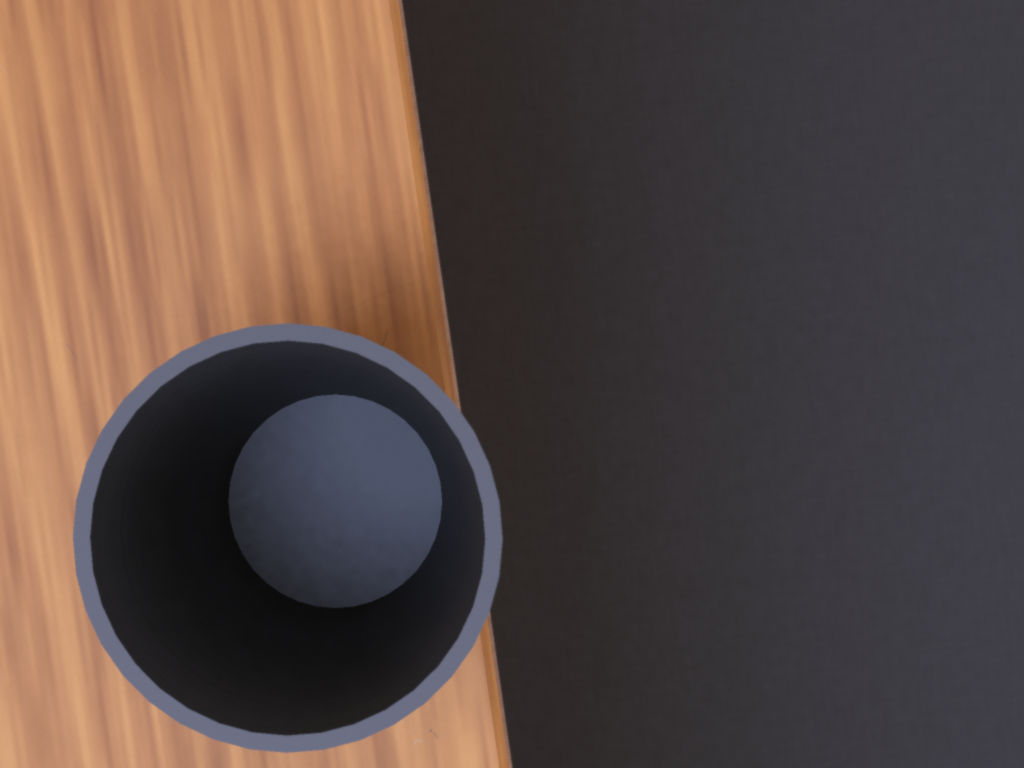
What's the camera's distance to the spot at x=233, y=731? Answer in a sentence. The depth is 42.5 centimeters.
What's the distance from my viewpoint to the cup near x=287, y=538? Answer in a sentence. The cup near x=287, y=538 sits about 53.0 centimeters away.
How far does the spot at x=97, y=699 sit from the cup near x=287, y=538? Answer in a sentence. They're about 5.5 centimeters apart.
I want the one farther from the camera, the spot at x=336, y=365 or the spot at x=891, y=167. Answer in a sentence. The spot at x=891, y=167 sits farther back.
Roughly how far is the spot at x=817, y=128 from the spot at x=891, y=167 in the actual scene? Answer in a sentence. I get 4.2 centimeters.
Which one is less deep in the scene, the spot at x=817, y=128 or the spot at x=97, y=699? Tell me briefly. The spot at x=97, y=699, by the look of it.
